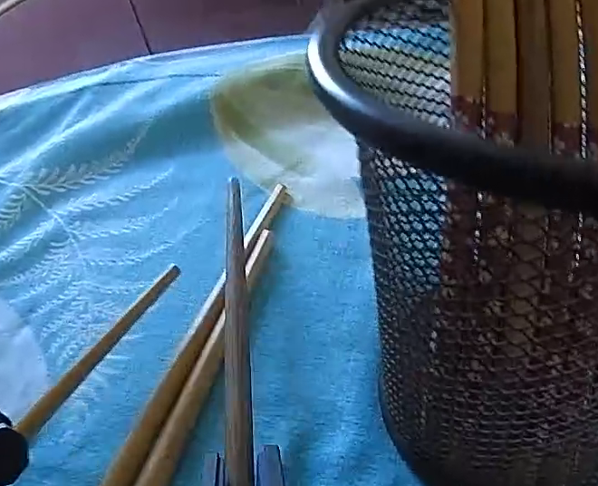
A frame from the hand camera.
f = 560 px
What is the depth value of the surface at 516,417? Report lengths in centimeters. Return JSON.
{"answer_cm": 9.3}
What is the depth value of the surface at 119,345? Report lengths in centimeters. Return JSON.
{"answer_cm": 17.2}
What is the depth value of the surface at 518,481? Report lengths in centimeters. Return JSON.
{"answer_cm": 10.2}
